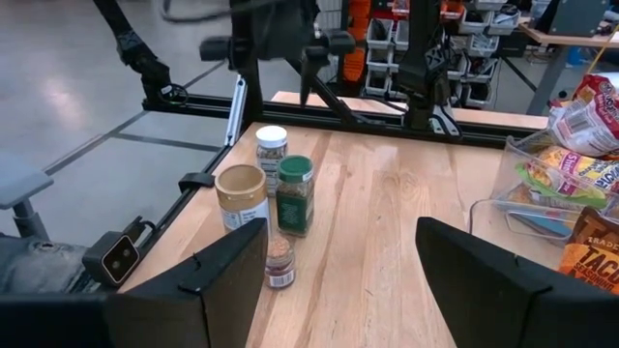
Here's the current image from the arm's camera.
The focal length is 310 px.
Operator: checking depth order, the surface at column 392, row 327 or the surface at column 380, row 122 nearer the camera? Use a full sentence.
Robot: Looking at the surface at column 392, row 327 and the surface at column 380, row 122, the camera sits closer to the surface at column 392, row 327.
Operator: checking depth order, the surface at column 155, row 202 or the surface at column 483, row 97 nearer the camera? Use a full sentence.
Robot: Looking at the surface at column 155, row 202 and the surface at column 483, row 97, the camera sits closer to the surface at column 155, row 202.
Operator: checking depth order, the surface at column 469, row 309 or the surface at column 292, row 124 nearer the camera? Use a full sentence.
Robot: Looking at the surface at column 469, row 309 and the surface at column 292, row 124, the camera sits closer to the surface at column 469, row 309.
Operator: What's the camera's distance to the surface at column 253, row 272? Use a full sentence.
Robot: The camera depth at the surface at column 253, row 272 is 0.089 meters.
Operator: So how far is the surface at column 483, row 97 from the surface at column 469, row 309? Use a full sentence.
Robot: The surface at column 469, row 309 lies at a distance from the surface at column 483, row 97 of about 2.348 meters.
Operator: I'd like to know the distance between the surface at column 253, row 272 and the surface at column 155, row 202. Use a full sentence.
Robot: The estimated distance from the surface at column 155, row 202 to the surface at column 253, row 272 is 1.859 meters.
